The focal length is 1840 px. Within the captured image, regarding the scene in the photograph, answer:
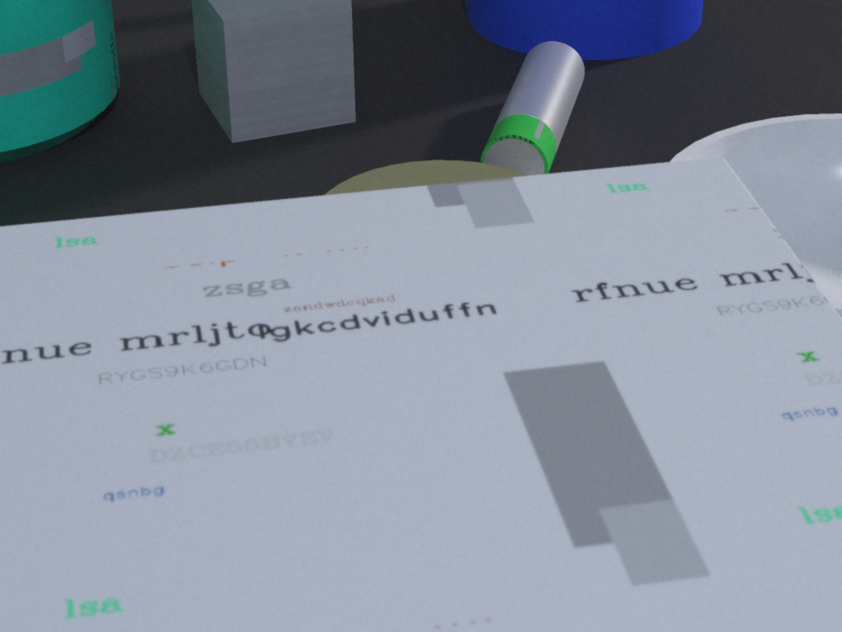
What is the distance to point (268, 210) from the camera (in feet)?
1.17

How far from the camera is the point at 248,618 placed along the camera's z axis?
10.02 inches

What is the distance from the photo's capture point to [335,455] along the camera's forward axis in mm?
287

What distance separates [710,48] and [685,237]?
9.64 inches

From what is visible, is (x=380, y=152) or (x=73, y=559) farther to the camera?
(x=380, y=152)

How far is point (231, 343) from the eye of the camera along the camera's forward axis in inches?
12.44

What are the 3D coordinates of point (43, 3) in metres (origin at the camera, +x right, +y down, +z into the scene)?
(-0.102, -0.084, 0.496)

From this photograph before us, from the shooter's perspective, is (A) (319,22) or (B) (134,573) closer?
(B) (134,573)

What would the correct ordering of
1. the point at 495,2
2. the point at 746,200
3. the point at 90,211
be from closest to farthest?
the point at 746,200 → the point at 90,211 → the point at 495,2

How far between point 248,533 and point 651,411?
0.229 feet

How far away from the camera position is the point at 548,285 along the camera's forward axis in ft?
1.09

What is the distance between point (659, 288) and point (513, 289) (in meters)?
0.03

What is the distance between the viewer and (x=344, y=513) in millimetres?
275

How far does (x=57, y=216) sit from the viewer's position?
19.18 inches

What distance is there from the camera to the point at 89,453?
0.948 feet

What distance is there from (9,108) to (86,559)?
0.26m

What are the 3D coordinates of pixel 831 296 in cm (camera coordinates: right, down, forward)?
(9.8, -0.5, 43.7)
